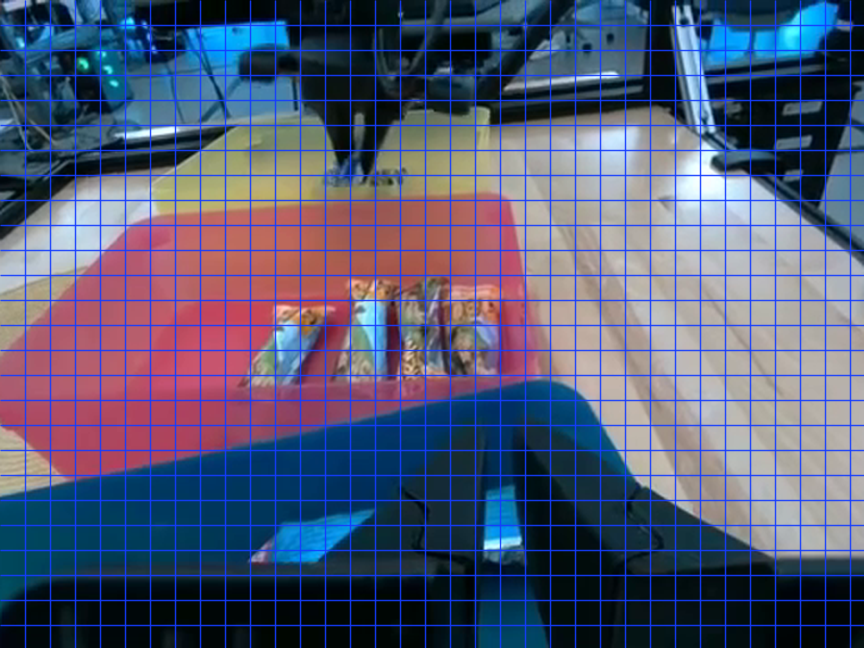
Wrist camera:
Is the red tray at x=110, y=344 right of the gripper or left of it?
Left.
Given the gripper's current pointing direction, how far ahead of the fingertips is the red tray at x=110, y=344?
Roughly 21.3 centimeters.
